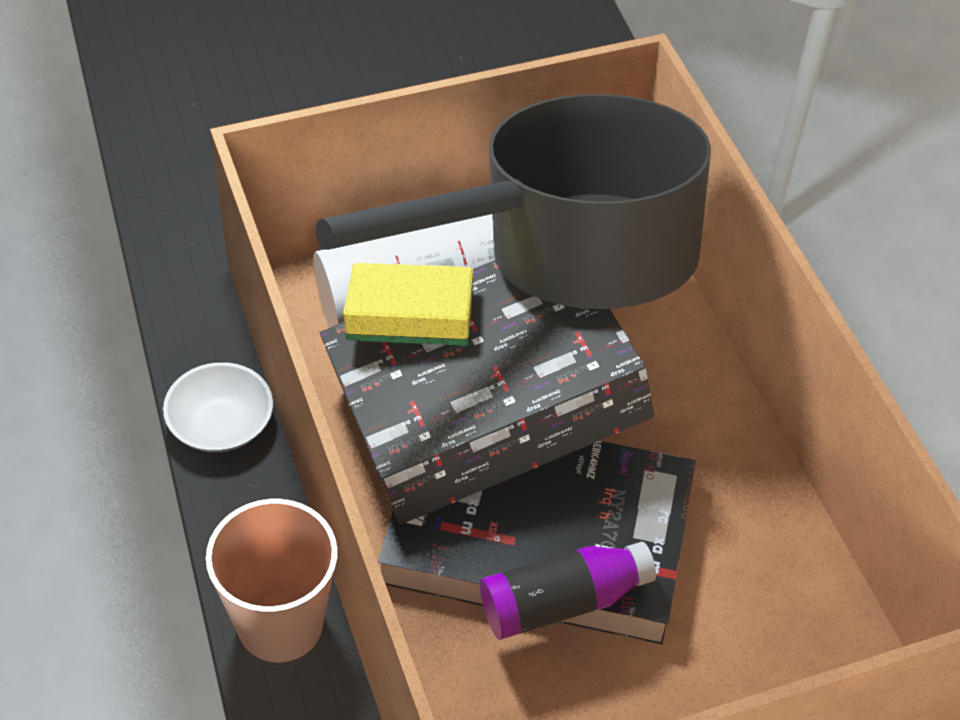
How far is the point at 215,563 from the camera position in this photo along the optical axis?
1.140 metres

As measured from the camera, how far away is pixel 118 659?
76.35 inches

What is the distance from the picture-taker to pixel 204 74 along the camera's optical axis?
5.192 feet

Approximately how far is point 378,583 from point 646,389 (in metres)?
0.289

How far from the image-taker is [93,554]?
6.652 feet

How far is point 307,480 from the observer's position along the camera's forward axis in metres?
1.247

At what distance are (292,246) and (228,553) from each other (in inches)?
13.95

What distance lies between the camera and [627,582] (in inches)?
46.07

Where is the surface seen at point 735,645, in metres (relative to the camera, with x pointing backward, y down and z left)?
(-1.213, 0.216, -0.193)

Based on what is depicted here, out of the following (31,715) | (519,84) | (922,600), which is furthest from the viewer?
(31,715)

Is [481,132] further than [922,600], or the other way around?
[481,132]

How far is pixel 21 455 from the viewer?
211.5 cm

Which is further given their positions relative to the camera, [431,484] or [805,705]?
[431,484]

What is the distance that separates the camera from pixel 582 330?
123.7 centimetres

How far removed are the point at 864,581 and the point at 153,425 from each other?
1.168 meters

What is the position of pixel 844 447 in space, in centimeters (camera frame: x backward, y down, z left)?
(-123.1, 6.7, -28.0)

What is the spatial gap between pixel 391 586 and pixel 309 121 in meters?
0.385
